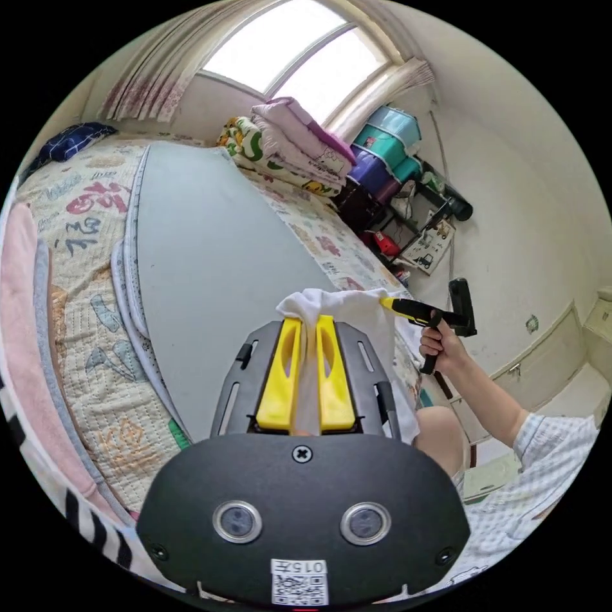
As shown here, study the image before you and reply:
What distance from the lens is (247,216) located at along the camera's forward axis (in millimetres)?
588

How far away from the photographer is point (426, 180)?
1682mm

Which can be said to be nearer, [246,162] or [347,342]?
[347,342]

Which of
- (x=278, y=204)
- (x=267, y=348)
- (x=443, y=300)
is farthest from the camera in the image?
(x=443, y=300)

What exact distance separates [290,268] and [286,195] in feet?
2.895

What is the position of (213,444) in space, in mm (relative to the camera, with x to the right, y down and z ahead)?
(-31, 46, 45)

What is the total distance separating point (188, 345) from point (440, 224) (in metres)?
2.895

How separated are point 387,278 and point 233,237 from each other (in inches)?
46.31

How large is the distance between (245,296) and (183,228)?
0.253 m

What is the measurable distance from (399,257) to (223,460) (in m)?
2.652

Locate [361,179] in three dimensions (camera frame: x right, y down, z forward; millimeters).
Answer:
(658, -1505, 1784)

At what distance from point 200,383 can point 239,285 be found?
22.1cm

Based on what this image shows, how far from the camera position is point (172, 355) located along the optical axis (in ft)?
0.715

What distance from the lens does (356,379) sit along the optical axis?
0.248ft

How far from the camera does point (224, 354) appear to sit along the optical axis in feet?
0.902

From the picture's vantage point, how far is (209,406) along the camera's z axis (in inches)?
8.43

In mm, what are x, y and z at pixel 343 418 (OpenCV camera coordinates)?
(14, 43, 61)

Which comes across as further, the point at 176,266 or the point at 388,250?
the point at 388,250

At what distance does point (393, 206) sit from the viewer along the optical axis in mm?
2079

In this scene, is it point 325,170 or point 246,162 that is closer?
point 246,162

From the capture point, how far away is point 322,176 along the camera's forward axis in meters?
1.335

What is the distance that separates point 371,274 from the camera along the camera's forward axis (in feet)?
3.574

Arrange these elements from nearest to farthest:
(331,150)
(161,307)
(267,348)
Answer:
(267,348) → (161,307) → (331,150)
